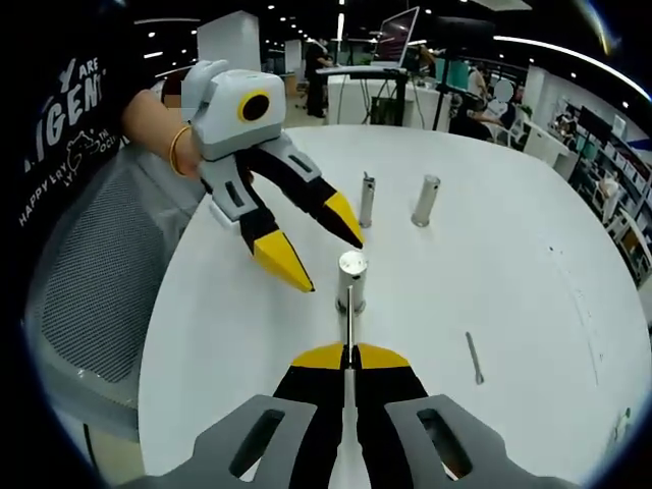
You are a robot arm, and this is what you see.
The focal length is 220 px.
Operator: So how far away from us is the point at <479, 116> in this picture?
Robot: I'd estimate 160.4cm.
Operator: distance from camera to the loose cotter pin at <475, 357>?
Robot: 14.9cm from the camera.
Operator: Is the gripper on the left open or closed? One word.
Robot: Open
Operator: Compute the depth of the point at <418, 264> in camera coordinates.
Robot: 22.1cm or so.
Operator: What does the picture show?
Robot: Two grippers with yellow tips work over a white table holding a few small metal parts, with a busy office or lab behind.
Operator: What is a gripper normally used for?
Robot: It is used to grasp, hold and move objects.
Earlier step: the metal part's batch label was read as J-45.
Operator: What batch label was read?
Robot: It was J-45.
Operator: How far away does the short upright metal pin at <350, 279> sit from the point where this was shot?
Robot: 14.2cm or so.
